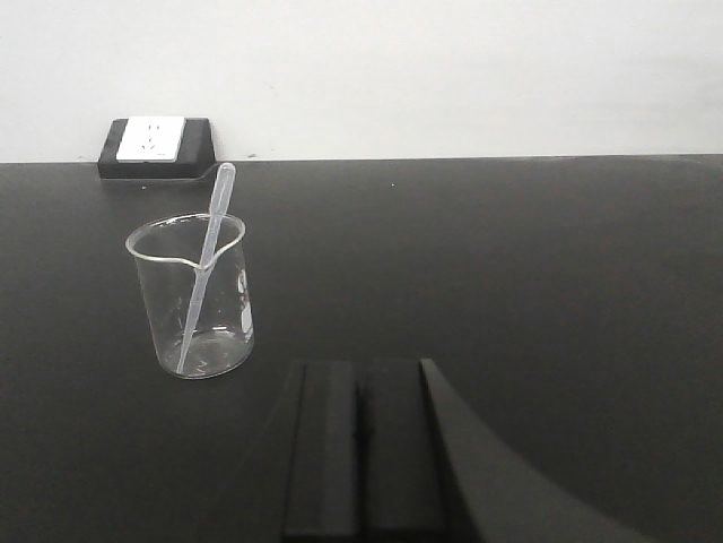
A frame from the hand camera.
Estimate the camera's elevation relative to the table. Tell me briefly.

The lens's height over the table is 24.8 cm.

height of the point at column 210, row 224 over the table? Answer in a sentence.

The point at column 210, row 224 is 9.3 cm above the table.

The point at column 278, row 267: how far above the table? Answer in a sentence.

Relative to the table, the height of the point at column 278, row 267 is 0.0 cm.

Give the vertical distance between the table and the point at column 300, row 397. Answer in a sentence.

The point at column 300, row 397 is 18.2 cm above the table.

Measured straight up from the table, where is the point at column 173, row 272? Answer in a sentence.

Relative to the table, the height of the point at column 173, row 272 is 8.6 cm.

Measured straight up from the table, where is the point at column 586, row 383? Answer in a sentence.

Relative to the table, the height of the point at column 586, row 383 is 0.0 cm.

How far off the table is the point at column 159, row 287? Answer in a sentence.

The point at column 159, row 287 is 7.5 cm above the table.

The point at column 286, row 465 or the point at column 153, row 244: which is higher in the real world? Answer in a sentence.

Of the point at column 286, row 465 and the point at column 153, row 244, the point at column 286, row 465 is higher.

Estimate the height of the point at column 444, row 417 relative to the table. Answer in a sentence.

The point at column 444, row 417 is 18.2 cm above the table.

